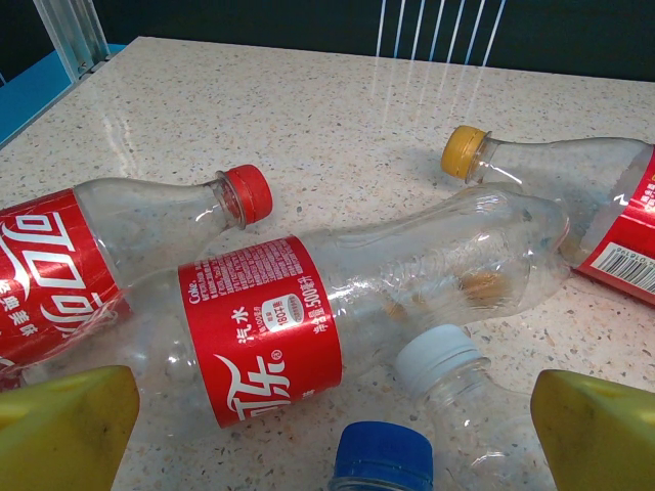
For which would a laser rangefinder at the camera measure a shorter light flight time: the blue cap at 385,452 or the yellow-capped bottle at 608,205?
=> The blue cap.
To make the yellow-capped bottle at 608,205's bounding box enclose the blue cap at 385,452 as well, do you extend it on the left or right side?
=> Left.
In a y-up frame laid over the photo, is the y component of the offset vector from the yellow-capped bottle at 608,205 toward the blue cap at 385,452 positive or negative?
=> Negative.
If the yellow-capped bottle at 608,205 were mistakenly moved to exactly where the white cap at 442,348 is, would it shift to the left or right?
=> Left.
In a top-to-bottom list of what's in the photo, would the white cap at 442,348 be placed after the yellow-capped bottle at 608,205?
=> Yes.
If a horizontal line swept up the image from its bottom edge, which would it touch first, the blue cap at 385,452 or the white cap at 442,348?
=> The blue cap.
